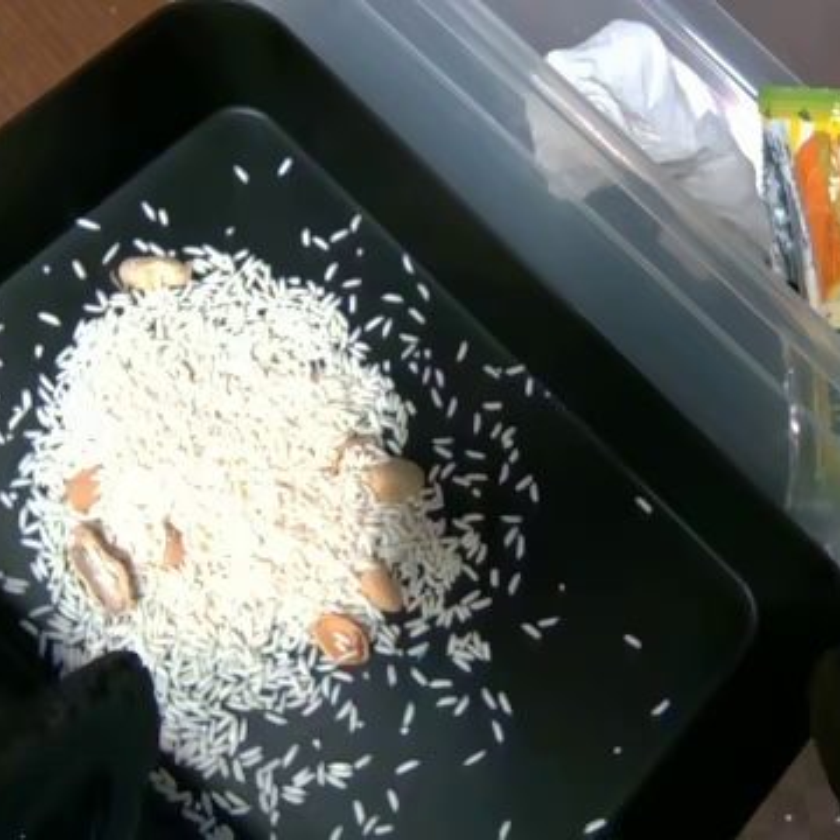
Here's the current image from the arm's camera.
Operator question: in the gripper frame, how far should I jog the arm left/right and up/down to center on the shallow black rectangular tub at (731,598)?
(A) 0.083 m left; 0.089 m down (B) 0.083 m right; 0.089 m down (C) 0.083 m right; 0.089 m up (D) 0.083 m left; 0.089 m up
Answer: B
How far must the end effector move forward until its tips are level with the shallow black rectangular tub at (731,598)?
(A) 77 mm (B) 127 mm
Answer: B
